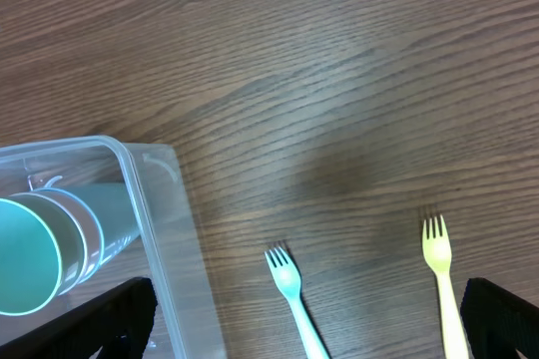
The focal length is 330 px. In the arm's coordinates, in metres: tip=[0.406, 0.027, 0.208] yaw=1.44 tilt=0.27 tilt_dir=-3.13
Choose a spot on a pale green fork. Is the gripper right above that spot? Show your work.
Pale green fork: at (436, 243)
Going straight down, the gripper lands at: (314, 179)
Error right in the image ≈ 0.115 m
Error up in the image ≈ -0.057 m
Image right, in the arm's axes = (cos(yaw), sin(yaw)) = (cos(1.44), sin(1.44)) = (0.130, 0.991)
Image up, in the arm's axes = (-sin(yaw), cos(yaw)) = (-0.991, 0.130)
Move = error right × image right + error up × image up = 0.115 × (0.130, 0.991) + (-0.057) × (-0.991, 0.130) = (0.071, 0.107) m
Goal = tip + move = (0.406, 0.027) + (0.071, 0.107) = (0.477, 0.134) m
Length of the move = √(0.071² + 0.107²) = 0.128 m
Lined up (within 0.02 m)? 0.128 ≥ 0.02, so no
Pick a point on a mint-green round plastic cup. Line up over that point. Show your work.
Mint-green round plastic cup: at (23, 252)
Going straight down, the gripper lands at: (314, 179)
Error right in the image ≈ -0.190 m
Error up in the image ≈ -0.033 m
Image right, in the arm's axes = (cos(yaw), sin(yaw)) = (cos(1.44), sin(1.44)) = (0.130, 0.991)
Image up, in the arm's axes = (-sin(yaw), cos(yaw)) = (-0.991, 0.130)
Move = error right × image right + error up × image up = -0.190 × (0.130, 0.991) + (-0.033) × (-0.991, 0.130) = (0.008, -0.193) m
Goal = tip + move = (0.406, 0.027) + (0.008, -0.193) = (0.414, -0.166) m
Length of the move = √(0.008² + (-0.193)²) = 0.193 m
Lined up before the move (within 0.02 m)? 0.193 ≥ 0.02, so no
